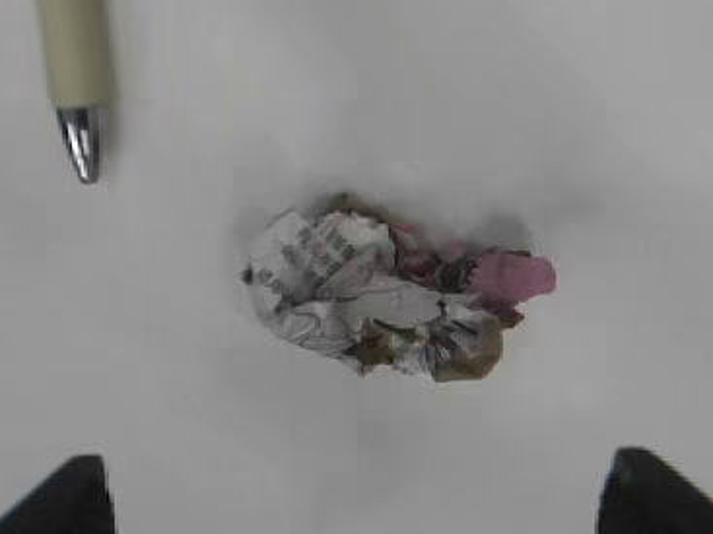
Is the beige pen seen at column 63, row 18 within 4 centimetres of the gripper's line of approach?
No

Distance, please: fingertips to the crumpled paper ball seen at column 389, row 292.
The fingertips are 7.6 centimetres from the crumpled paper ball seen at column 389, row 292.

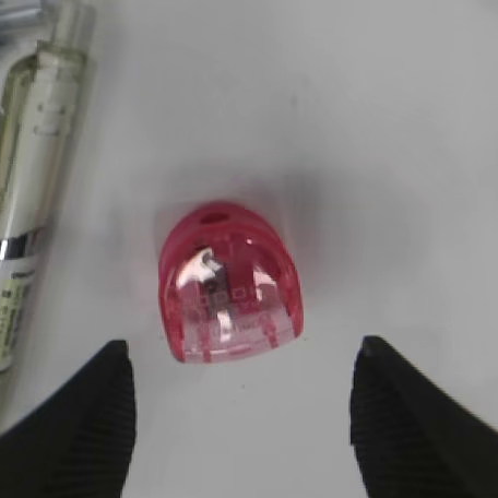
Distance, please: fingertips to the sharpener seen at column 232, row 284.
The fingertips are 2.0 centimetres from the sharpener seen at column 232, row 284.

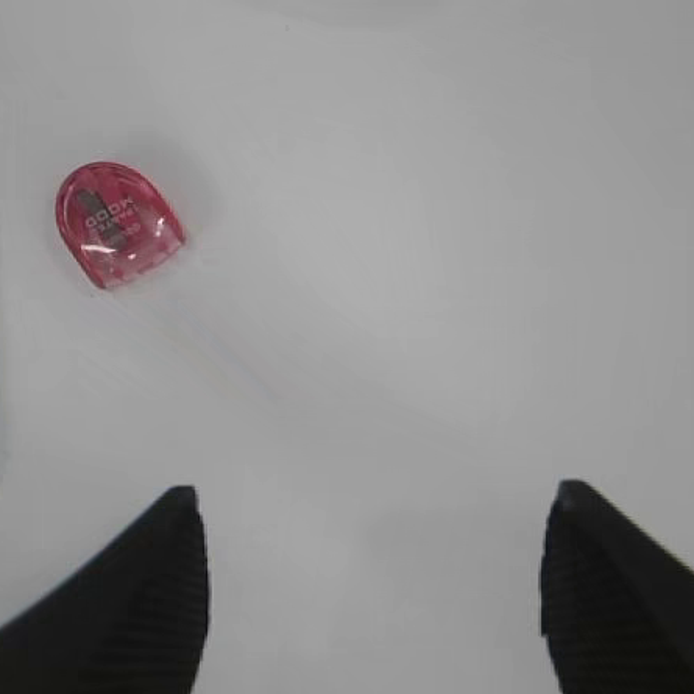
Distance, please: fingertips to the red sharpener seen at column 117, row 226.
The fingertips are 18.8 centimetres from the red sharpener seen at column 117, row 226.

